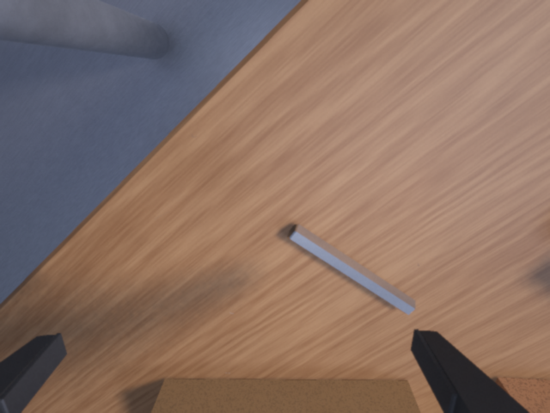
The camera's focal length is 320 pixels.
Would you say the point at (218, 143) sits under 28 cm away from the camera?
yes
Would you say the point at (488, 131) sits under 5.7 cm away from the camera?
no
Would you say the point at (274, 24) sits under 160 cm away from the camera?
yes
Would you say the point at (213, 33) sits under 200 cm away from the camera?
yes
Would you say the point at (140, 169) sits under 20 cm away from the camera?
yes
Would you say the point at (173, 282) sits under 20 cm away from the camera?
yes
